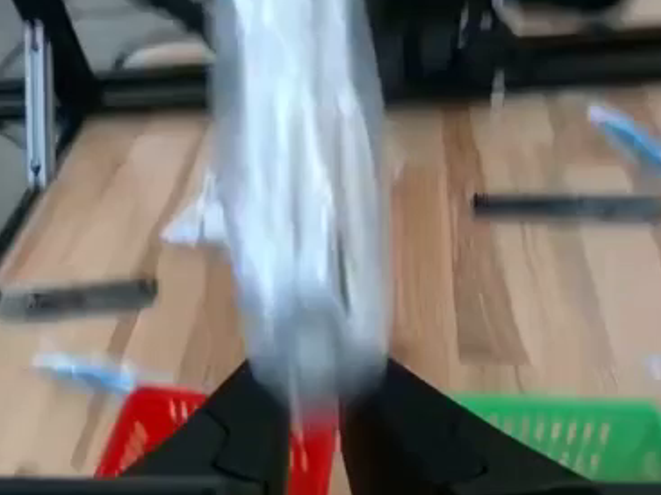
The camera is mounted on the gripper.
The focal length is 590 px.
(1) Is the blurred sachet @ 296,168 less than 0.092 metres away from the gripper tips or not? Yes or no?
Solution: Yes
